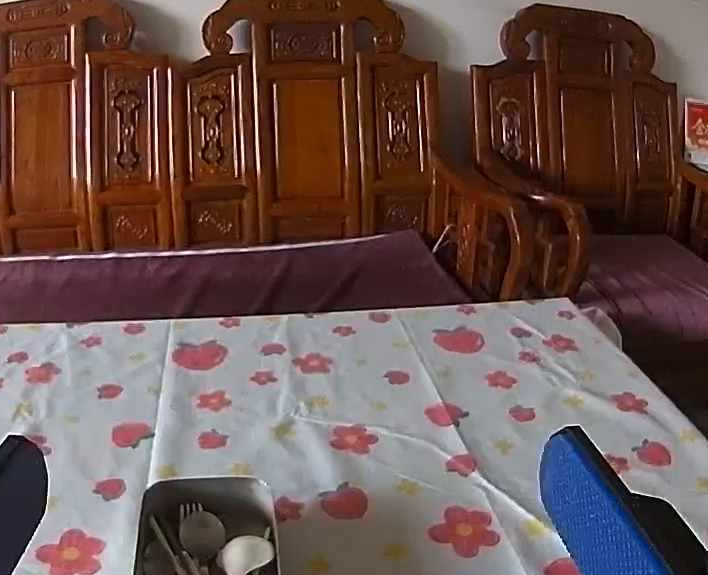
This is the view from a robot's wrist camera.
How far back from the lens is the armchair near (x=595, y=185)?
about 1679 mm
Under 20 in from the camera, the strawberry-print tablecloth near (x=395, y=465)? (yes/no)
no
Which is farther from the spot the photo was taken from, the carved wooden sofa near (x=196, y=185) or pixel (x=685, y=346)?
the carved wooden sofa near (x=196, y=185)
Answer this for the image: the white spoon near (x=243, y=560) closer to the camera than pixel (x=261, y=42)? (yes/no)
yes
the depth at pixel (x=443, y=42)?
about 1584 mm
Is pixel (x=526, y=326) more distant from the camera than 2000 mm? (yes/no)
no
